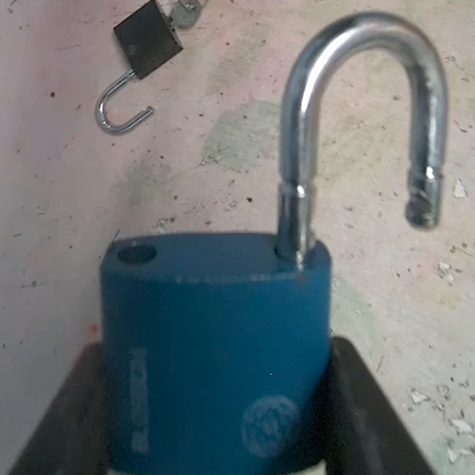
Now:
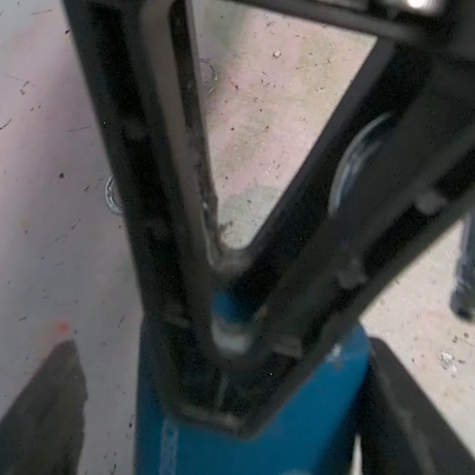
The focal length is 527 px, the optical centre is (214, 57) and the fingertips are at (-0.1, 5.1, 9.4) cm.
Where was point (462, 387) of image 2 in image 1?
[457, 295]
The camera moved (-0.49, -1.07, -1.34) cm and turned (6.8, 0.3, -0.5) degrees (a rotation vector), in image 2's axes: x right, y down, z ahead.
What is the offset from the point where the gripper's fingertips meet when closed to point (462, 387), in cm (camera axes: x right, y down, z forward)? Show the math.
Same point in image 1: (457, 295)
Lens distortion: small, but non-square pixels can throw off triangulation
Depth ≈ 21.4 cm
Right of the camera ≈ 10.1 cm
Down from the camera ≈ 12.5 cm
Offset = (right, down, depth) - fingertips = (10.1, 12.5, 21.4) - (-0.1, 5.1, 9.4) = (10.2, 7.4, 12.0) cm
If I closed now, would that point be between the fingertips? no
